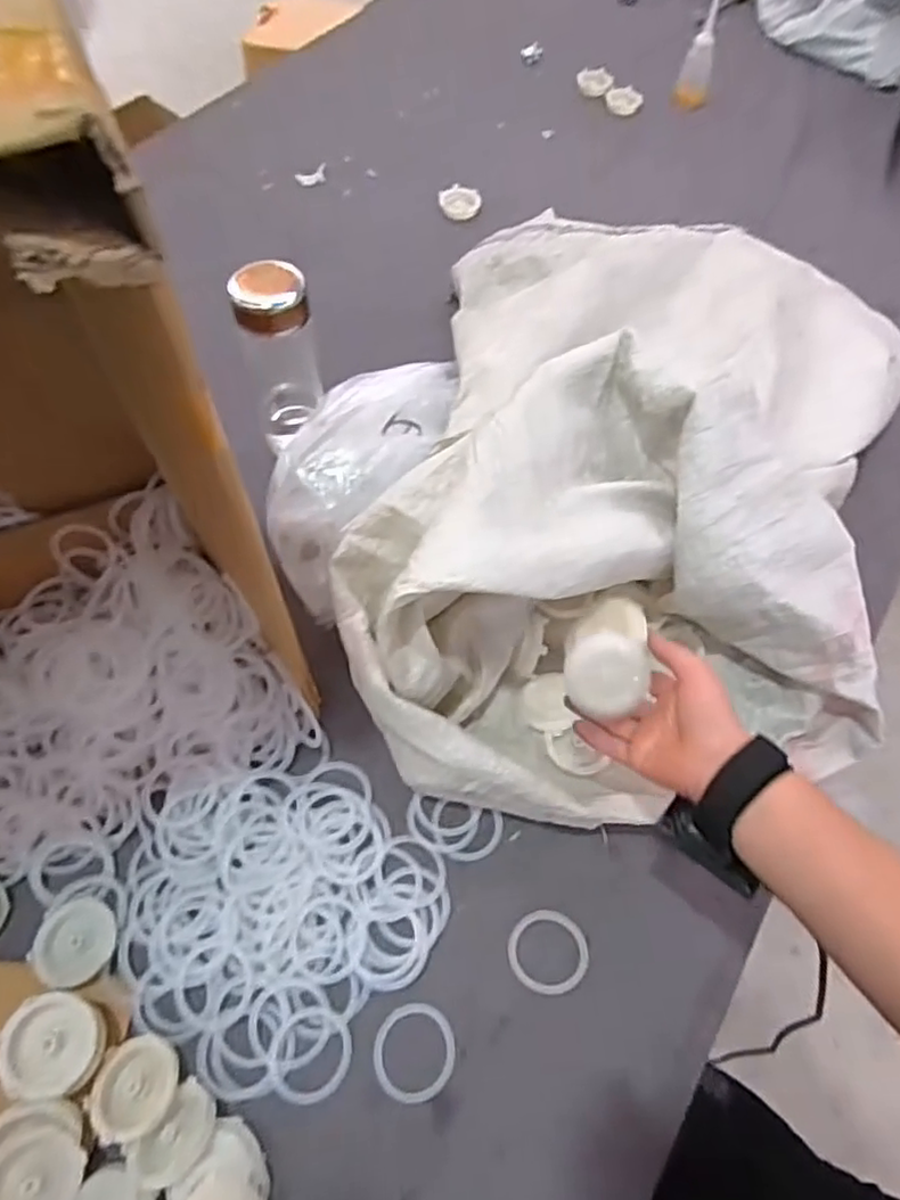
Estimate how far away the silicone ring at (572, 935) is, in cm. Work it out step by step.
Edge pixels: (547, 909), (547, 997)
Actual size ≈ 6.6 cm
Apparent size = 997 - 909 = 88 px
Focal length ≈ 710 px
Distance = focal length * actual size / apparent size = 710 * 6.6 / 88 = 53.2 cm
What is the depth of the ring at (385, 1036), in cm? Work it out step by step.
Edge pixels: (414, 1003), (414, 1105)
Actual size ≈ 7.2 cm
Apparent size = 1105 - 1003 = 102 px
Distance = focal length * actual size / apparent size = 710 * 7.2 / 102 = 50.1 cm
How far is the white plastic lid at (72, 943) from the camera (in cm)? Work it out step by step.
Edge pixels: (72, 899), (72, 990)
Actual size ≈ 6.6 cm
Apparent size = 990 - 899 = 91 px
Distance = focal length * actual size / apparent size = 710 * 6.6 / 91 = 51.5 cm
